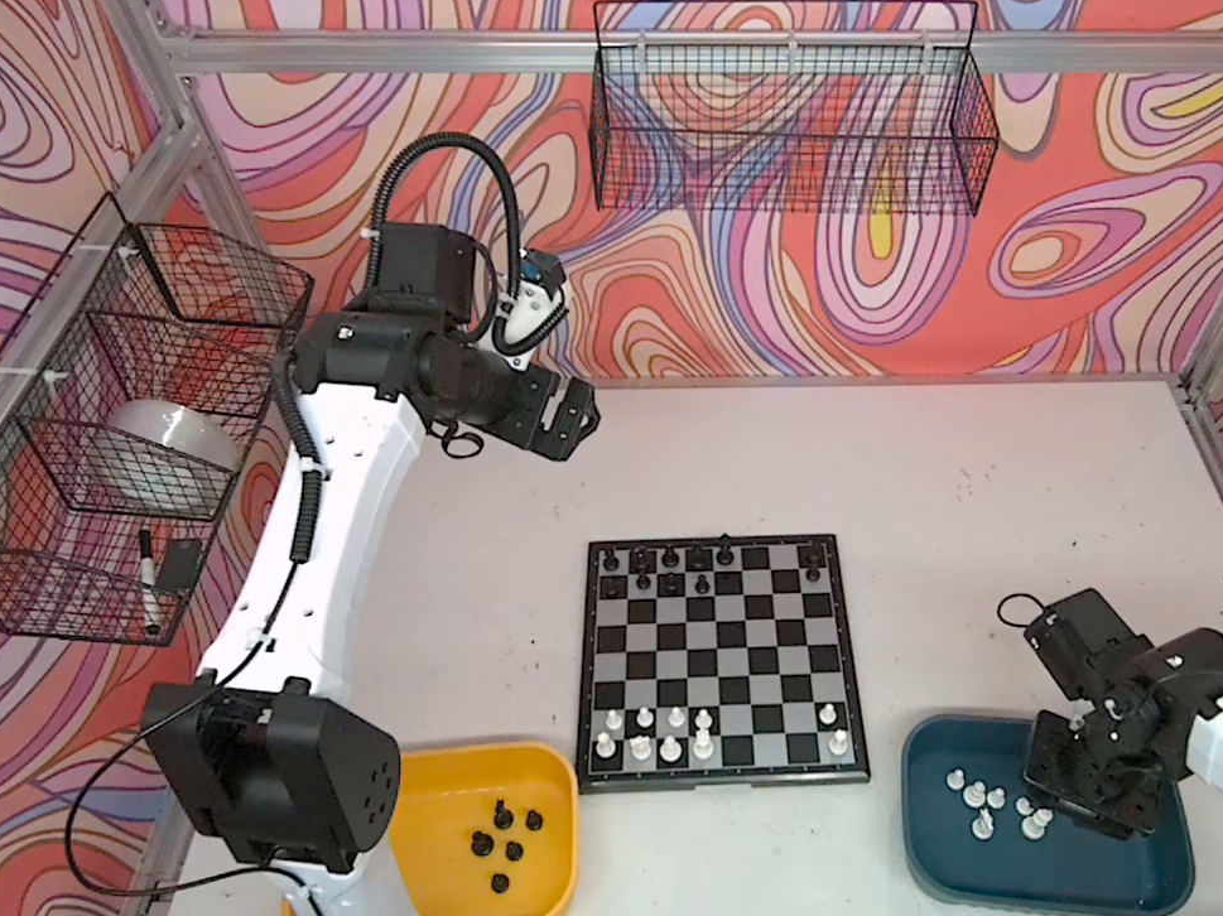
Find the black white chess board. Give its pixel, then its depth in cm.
(708, 661), 95.6 cm
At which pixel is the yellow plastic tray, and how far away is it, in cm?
(489, 835), 85.0 cm
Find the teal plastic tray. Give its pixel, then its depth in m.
(973, 843), 0.857 m
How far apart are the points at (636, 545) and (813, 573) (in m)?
0.198
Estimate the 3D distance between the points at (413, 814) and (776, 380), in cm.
70.9
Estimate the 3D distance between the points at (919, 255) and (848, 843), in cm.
68.6
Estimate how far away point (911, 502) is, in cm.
112.1
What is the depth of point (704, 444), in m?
1.266
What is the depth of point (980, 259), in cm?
115.3
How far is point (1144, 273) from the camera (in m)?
1.165
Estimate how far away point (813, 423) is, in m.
1.275
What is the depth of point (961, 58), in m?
0.912
